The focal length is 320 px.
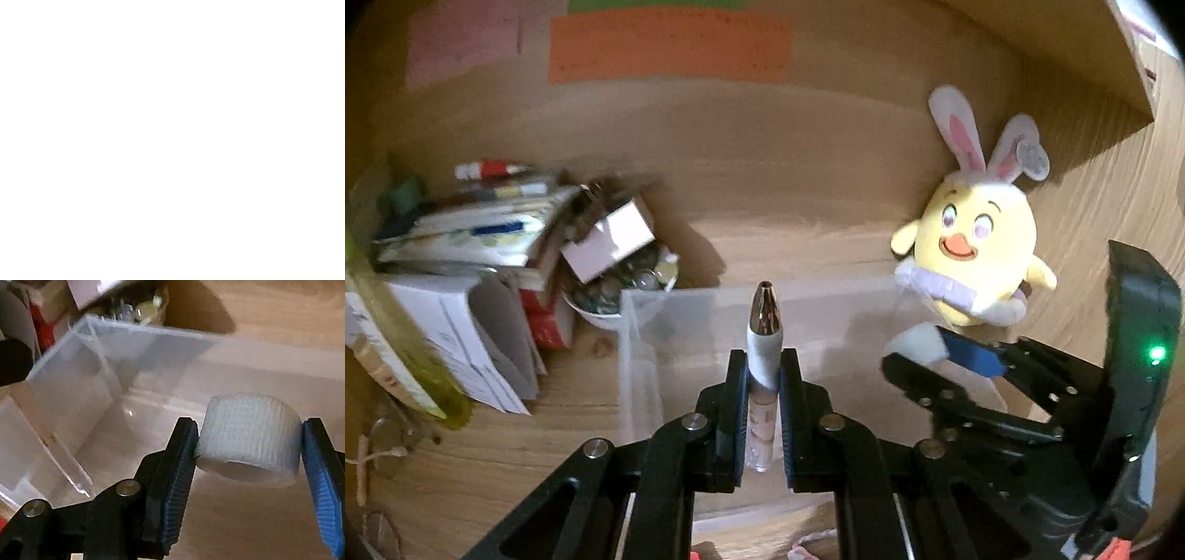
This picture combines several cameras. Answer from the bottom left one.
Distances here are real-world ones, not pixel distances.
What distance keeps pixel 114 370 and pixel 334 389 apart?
192 millimetres

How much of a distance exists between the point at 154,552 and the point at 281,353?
162mm

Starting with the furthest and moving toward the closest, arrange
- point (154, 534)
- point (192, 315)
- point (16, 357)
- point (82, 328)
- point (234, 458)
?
point (192, 315)
point (82, 328)
point (16, 357)
point (234, 458)
point (154, 534)

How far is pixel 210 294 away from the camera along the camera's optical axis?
0.316 m

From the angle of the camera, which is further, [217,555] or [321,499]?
[217,555]

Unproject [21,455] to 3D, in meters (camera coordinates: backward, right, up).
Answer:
(-0.222, -0.115, -0.031)

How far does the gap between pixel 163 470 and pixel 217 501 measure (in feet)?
0.409

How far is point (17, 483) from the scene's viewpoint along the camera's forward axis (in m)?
0.223

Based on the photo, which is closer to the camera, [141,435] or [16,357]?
[16,357]

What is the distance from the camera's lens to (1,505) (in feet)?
0.812

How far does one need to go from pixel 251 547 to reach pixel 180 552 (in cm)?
4.5

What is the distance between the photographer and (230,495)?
210 millimetres

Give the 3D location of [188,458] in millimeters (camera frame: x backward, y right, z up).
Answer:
(-109, 5, -13)

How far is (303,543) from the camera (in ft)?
0.594

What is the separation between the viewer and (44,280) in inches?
11.05

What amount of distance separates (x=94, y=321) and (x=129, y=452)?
0.112 m

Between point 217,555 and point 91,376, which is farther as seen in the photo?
point 91,376

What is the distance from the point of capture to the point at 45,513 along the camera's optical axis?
0.081 metres

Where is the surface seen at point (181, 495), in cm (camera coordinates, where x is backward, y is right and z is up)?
(-9.6, 0.2, -2.3)

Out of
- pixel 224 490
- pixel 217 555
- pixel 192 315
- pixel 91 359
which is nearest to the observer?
pixel 217 555

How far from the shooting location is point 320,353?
0.184m

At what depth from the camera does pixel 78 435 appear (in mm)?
272

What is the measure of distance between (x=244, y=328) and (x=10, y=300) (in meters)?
0.251
